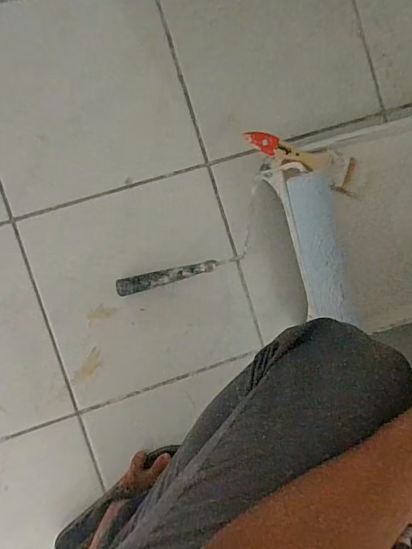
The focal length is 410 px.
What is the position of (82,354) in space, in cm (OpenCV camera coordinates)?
(-18.4, 12.0, 61.8)

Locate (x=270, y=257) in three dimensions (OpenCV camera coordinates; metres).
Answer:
(0.100, -0.027, 0.641)

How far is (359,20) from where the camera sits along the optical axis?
66.6cm

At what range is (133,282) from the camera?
0.59 m

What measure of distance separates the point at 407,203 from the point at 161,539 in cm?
56.2

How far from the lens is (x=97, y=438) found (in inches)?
24.56

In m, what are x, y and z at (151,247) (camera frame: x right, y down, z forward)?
(-0.084, -0.041, 0.635)

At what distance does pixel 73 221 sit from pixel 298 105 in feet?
1.29

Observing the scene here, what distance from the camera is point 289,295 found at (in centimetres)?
64.5

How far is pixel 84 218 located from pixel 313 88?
41.5 cm

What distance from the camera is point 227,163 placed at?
2.089 ft

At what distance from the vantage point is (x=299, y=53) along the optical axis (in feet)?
2.17

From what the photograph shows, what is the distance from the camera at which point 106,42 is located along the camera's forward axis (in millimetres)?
616

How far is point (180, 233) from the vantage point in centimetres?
64.2

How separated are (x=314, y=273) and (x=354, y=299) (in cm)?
8.3

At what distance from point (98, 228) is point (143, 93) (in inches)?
8.50

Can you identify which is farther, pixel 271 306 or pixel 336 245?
pixel 271 306

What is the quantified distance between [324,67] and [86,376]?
0.61m

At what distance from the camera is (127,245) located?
62.6 centimetres

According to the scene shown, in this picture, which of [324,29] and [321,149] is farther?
[324,29]
